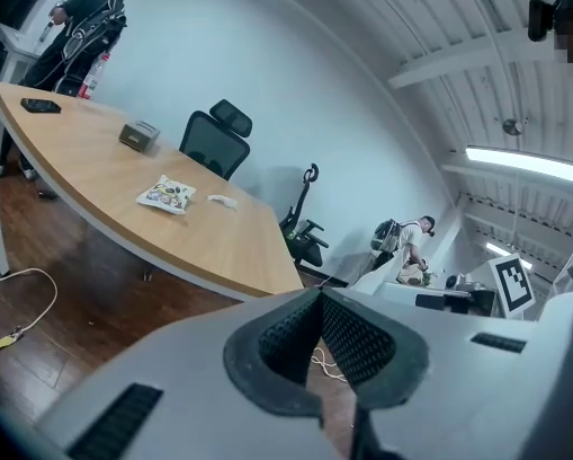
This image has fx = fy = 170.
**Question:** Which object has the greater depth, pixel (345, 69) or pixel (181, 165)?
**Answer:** pixel (345, 69)

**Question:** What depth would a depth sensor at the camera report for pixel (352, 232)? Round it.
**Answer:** around 2.3 meters

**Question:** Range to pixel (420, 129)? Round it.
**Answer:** around 1.7 meters

